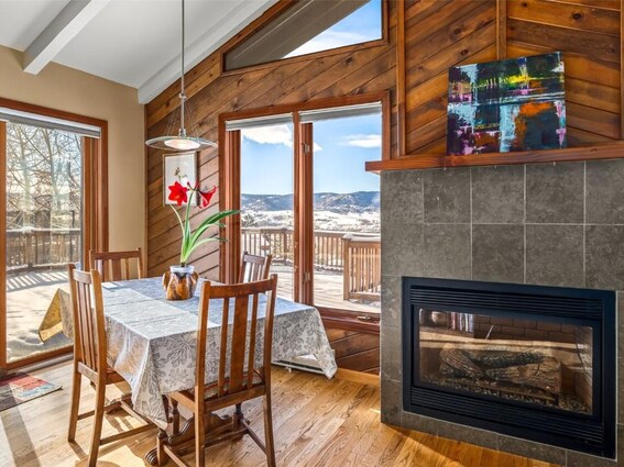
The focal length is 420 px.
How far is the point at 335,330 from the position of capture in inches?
134

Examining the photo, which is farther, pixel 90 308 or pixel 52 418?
pixel 52 418

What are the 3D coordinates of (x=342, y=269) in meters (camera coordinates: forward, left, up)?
(3.45, -0.25, -0.29)

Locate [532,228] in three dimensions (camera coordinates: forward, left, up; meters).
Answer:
(2.33, -1.19, 0.03)

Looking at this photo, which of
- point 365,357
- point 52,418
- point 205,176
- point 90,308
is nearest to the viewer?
point 90,308

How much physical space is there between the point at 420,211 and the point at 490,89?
0.80m

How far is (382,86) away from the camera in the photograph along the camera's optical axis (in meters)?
3.13

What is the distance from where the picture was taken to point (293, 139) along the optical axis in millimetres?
3526

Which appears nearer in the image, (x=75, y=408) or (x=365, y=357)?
(x=75, y=408)

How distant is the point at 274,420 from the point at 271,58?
9.40 feet

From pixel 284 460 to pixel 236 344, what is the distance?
31.8 inches

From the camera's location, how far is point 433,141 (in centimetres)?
274

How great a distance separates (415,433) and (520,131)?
1.88m

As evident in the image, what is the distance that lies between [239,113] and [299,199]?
0.99 m

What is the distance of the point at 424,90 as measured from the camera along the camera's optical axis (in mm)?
2793

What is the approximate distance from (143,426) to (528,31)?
322 centimetres

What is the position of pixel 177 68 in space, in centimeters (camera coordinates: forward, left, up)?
(401, 128, 158)

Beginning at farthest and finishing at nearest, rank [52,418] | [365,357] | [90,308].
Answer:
[365,357]
[52,418]
[90,308]

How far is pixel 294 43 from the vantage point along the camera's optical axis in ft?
11.6

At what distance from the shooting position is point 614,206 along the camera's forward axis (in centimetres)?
216

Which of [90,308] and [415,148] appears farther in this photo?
[415,148]

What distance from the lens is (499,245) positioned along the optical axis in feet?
7.90

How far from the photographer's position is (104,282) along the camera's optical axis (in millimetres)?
3074
